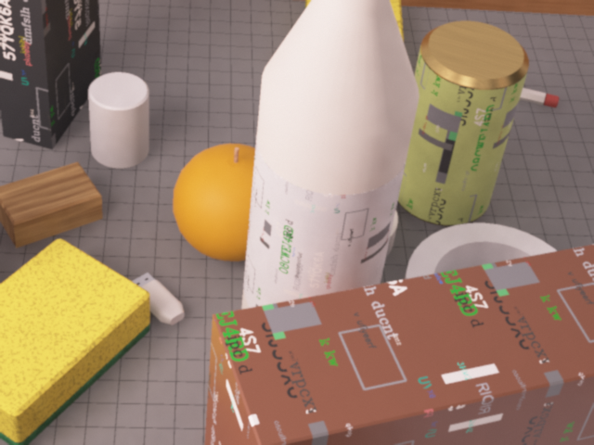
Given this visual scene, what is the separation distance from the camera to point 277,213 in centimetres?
58.1

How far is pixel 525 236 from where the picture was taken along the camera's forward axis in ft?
2.400

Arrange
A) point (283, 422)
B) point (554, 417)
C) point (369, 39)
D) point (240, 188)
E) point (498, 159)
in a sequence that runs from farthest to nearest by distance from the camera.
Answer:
point (498, 159) → point (240, 188) → point (369, 39) → point (554, 417) → point (283, 422)

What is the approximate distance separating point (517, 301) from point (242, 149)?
297 mm

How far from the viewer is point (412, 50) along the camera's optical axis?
90.1 centimetres

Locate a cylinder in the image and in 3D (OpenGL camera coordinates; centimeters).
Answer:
(119, 120), at (-11.4, 6.6, -74.6)

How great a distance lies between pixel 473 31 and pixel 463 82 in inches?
1.95

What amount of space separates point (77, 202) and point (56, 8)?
121 mm

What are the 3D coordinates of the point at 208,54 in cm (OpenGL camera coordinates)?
(-6.6, 12.6, -87.4)

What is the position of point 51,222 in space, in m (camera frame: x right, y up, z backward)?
(-0.151, 0.000, -0.718)

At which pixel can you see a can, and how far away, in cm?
(461,120), 69.9 cm

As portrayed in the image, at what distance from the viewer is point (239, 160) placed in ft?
2.271

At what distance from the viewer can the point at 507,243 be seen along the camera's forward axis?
0.726 m

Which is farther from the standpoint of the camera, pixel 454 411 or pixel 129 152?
pixel 129 152

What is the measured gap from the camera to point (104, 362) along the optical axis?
649 mm

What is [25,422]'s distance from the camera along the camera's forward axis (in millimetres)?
604

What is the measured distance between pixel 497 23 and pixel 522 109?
0.108 meters

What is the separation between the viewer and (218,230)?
68.4cm

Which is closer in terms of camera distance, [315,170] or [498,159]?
[315,170]
